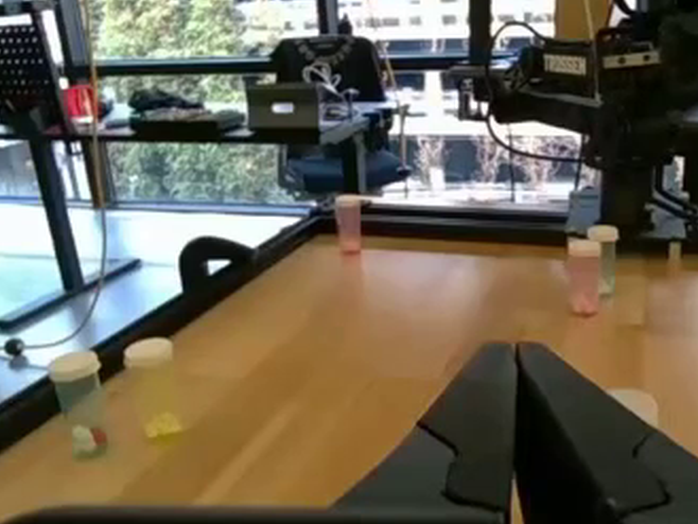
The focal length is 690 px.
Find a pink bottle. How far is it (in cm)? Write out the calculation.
Pixel: (584, 251)
Endpoints: (580, 315), (585, 241)
Size in the image = √((585 - 580)² + (315 - 241)²) = 74 px
Physical size ≈ 6.6 cm
Distance = focal length · physical size / size in the image = 690 · 6.6 / 74 = 61.5 cm
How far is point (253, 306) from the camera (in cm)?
63.6
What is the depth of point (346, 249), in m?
0.773
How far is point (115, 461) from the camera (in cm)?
41.8
